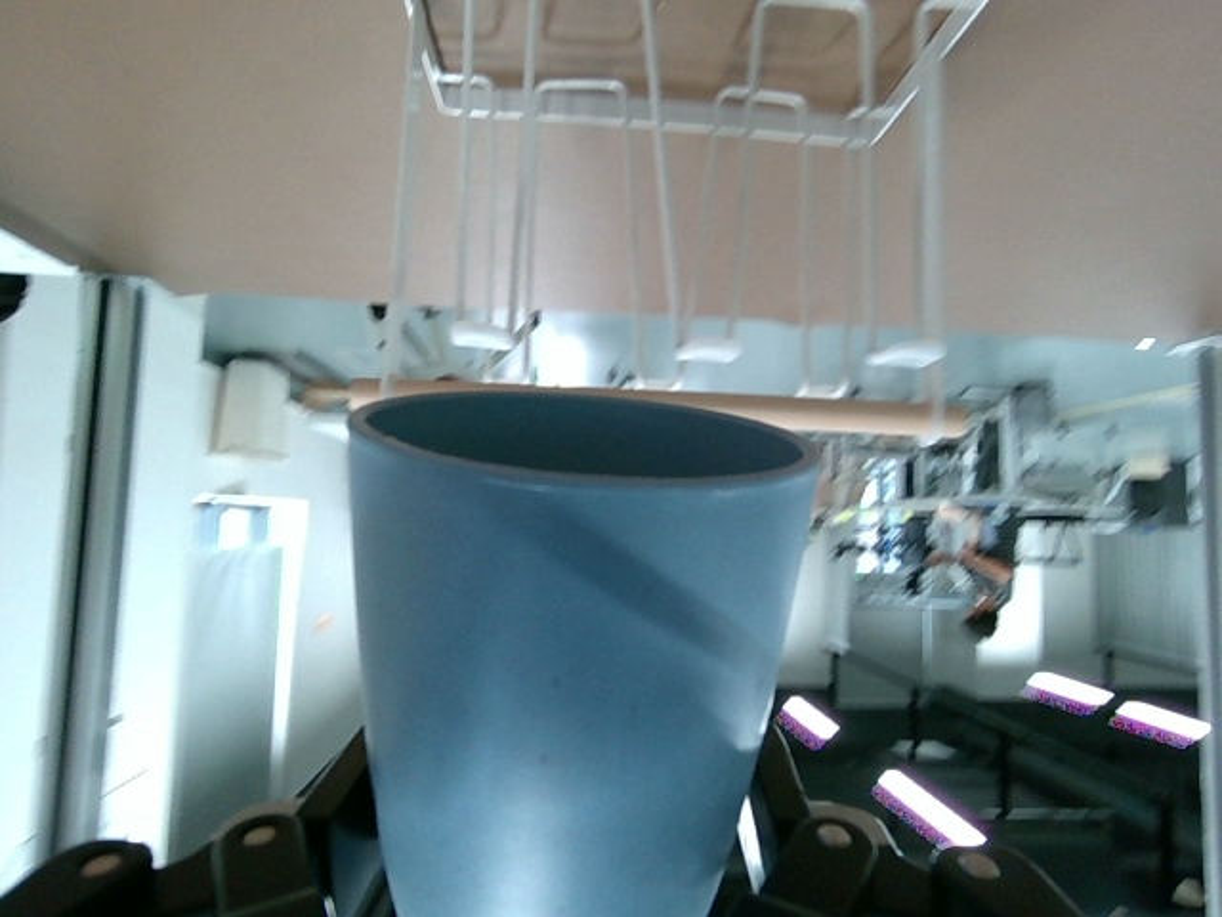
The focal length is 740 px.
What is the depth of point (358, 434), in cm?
9.6
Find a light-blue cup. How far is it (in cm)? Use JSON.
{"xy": [579, 558], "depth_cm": 8.5}
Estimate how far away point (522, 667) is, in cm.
8.9
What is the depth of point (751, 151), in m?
0.419
